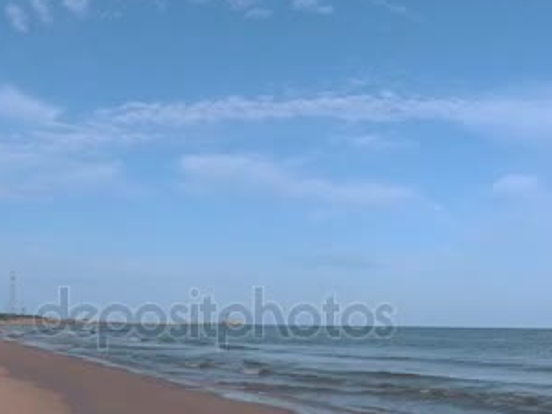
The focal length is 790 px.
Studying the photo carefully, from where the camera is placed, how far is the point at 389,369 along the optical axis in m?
35.1

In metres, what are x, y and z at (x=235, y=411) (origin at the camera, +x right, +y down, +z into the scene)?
(-0.88, 4.40, 17.05)

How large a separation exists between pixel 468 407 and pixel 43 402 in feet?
33.8

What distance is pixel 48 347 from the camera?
51.2 metres

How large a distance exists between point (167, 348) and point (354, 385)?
31762 millimetres

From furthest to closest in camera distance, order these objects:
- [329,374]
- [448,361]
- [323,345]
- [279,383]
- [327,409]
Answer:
1. [323,345]
2. [448,361]
3. [329,374]
4. [279,383]
5. [327,409]

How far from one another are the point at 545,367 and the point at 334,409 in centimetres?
2452

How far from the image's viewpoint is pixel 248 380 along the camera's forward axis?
2746cm

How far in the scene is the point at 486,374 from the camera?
1314 inches

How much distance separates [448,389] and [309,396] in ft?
17.5

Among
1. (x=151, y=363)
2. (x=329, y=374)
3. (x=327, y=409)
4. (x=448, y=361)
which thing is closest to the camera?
(x=327, y=409)

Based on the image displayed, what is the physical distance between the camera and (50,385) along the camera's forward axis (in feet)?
71.4

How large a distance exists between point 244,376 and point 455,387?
769 cm

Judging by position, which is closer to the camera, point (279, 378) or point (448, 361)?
point (279, 378)

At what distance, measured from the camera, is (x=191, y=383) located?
2502 cm

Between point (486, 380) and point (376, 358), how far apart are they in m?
16.2

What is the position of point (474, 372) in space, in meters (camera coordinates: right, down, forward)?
(8.40, 7.10, 34.64)

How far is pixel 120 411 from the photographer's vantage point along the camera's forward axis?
53.6ft

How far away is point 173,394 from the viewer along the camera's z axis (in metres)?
20.4

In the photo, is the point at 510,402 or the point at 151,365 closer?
the point at 510,402

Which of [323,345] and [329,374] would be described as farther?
[323,345]

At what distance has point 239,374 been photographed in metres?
30.2

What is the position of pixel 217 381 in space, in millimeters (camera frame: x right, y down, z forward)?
(-1981, 5870, 26467)
